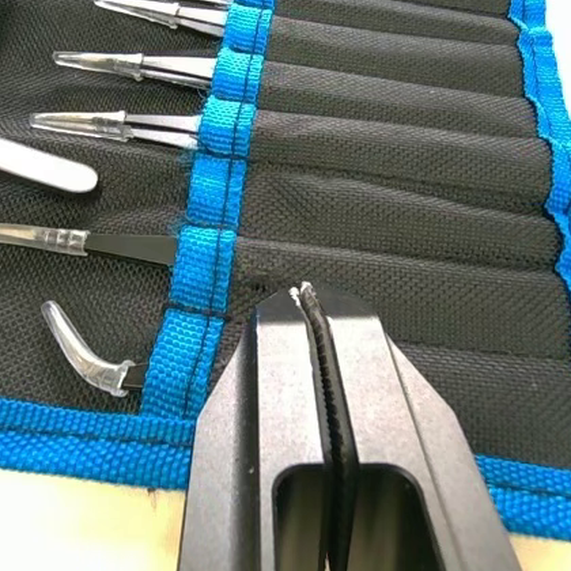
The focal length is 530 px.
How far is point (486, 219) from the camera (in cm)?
10.8
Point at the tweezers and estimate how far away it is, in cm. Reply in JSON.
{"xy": [118, 125], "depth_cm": 11.9}
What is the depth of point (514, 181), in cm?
11.3
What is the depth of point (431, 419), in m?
0.062
